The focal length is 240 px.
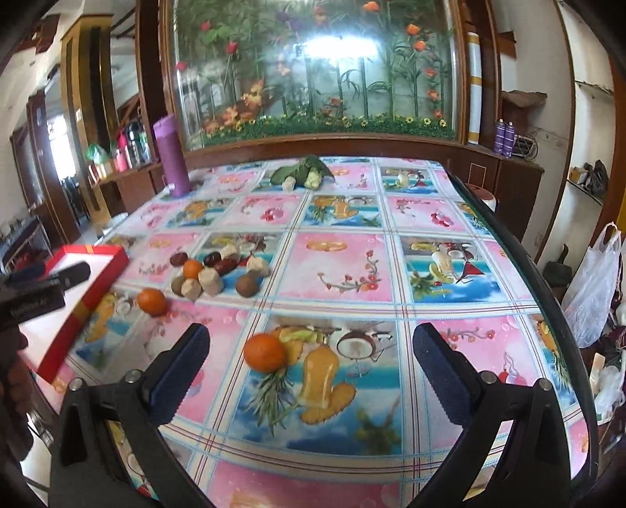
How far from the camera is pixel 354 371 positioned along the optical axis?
0.576 ft

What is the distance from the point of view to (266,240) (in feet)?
1.115

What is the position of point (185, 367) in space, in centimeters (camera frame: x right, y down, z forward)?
(-5.0, 4.4, 8.0)

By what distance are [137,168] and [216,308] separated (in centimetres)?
169.2

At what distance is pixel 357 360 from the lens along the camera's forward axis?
18.4cm

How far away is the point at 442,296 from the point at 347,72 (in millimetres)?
1357

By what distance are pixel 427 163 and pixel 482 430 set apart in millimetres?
642

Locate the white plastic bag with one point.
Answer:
[595,293]

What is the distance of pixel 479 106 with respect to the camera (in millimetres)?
1012

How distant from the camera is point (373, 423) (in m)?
0.137

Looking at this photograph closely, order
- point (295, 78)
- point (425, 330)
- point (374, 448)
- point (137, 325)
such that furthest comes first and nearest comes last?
point (295, 78)
point (137, 325)
point (374, 448)
point (425, 330)

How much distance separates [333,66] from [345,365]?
1437 mm

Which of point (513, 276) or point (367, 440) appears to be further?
point (513, 276)

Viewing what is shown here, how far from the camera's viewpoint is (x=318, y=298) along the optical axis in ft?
0.806

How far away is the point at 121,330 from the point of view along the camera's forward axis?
0.214 metres

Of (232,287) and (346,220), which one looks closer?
(232,287)

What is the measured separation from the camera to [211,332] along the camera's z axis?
21.6 cm

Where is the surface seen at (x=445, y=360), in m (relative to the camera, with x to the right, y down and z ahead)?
(0.051, 0.038, 0.074)
